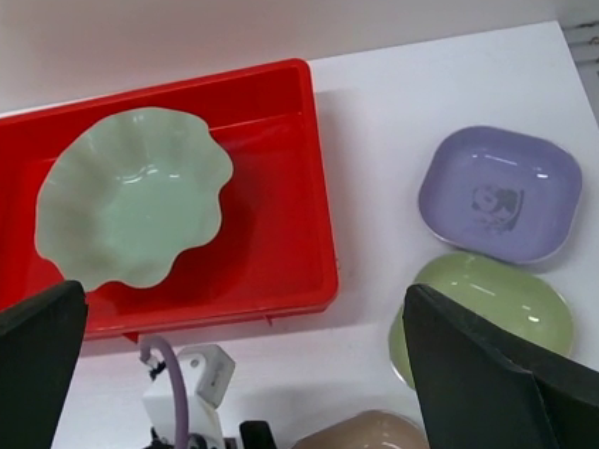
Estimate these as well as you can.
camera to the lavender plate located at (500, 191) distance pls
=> roughly 57.8 cm
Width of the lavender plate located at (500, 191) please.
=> roughly 14.4 cm
